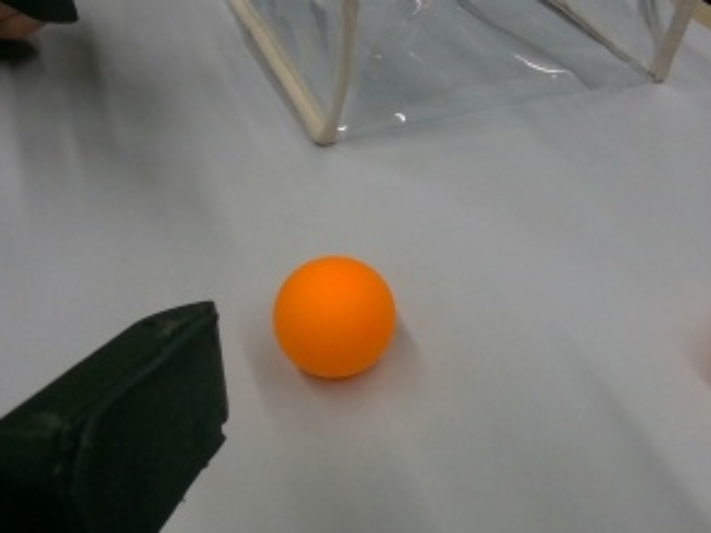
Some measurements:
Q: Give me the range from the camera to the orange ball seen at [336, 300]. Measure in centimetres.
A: 15.8
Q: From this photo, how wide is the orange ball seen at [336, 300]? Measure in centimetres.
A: 3.8
